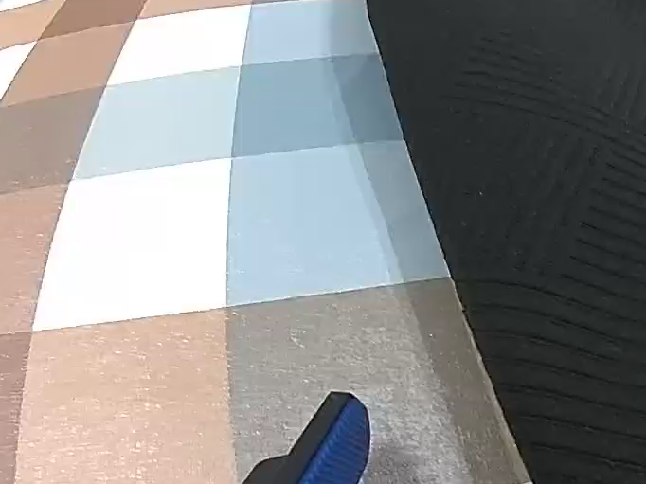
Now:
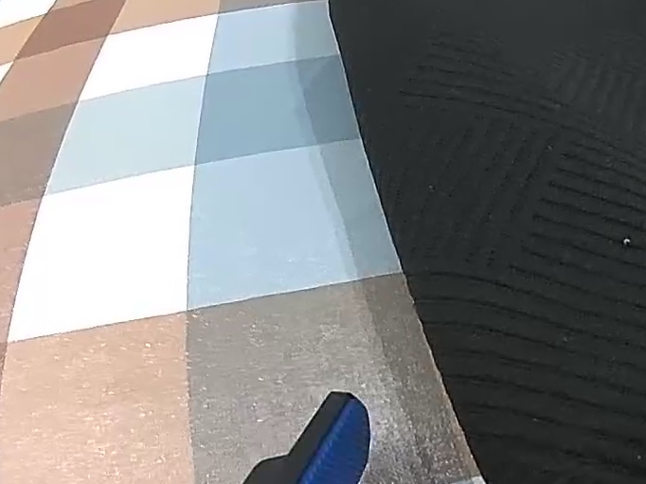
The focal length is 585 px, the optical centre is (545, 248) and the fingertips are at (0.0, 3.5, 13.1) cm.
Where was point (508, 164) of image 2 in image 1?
[555, 172]
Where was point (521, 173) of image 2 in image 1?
[568, 182]
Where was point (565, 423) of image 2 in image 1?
[615, 433]
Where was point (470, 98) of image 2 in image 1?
[515, 105]
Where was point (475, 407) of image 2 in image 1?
[527, 416]
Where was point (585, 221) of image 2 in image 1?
[630, 231]
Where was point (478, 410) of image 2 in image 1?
[530, 419]
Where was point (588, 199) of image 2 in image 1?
[632, 210]
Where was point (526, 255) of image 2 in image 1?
[573, 264]
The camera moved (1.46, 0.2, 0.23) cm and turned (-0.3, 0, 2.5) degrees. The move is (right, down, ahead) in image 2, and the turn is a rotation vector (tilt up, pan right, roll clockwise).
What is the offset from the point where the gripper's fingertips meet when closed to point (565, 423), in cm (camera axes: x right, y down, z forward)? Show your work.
Same point in image 1: (615, 433)
Lens distortion: small
Corrected for the turn = (615, 433) rotated by (0.3, 0, -2.5) degrees = (623, 426)
Shift in x = 623 - 565 = 58 px
Pixels from centre = 623 - 545 = 78 px
Depth = (focal length * move right - pixels from centre * move ahead) / shift = (585 * 1.46 - 78 * 0.23) / 58 = (854.1 - 17.94) / 58 = 836.16 / 58 = 14.4 cm
Right of the camera ~ 0.5 cm
Down from the camera ~ 4.5 cm
From the fingertips = (right, down, depth) - fingertips = (0.5, 4.5, 14.4) - (0.0, 3.5, 13.1) = (0.5, 1.0, 1.3) cm
If I closed now, would that point be between the fingertips? maybe
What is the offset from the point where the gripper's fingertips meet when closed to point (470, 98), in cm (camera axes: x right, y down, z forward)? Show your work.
Same point in image 1: (515, 105)
Lens distortion: small
Corrected for the turn = (515, 105) rotated by (0.3, 0, -2.5) degrees = (509, 103)
Shift in x = 509 - 470 = 39 px
Pixels from centre = 509 - 545 = -36 px
Depth = (focal length * move right - pixels from centre * move ahead) / shift = (585 * 1.46 - (-36) * 0.23) / 39 = (854.1 - (-8.28)) / 39 = 862.38 / 39 = 22.1 cm
Right of the camera = (x - centre x) * depth / focal length = (470 - 545) * 22.1 / 585 = -2.8 cm
Down from the camera = (y - centre y) * depth / focal length = (98 - 248) * 22.1 / 585 = -5.7 cm
From the fingertips = (right, down, depth) - fingertips = (-2.8, -5.7, 22.1) - (0.0, 3.5, 13.1) = (-2.8, -9.2, 9.0) cm
If I closed now, would that point be between the fingertips? no
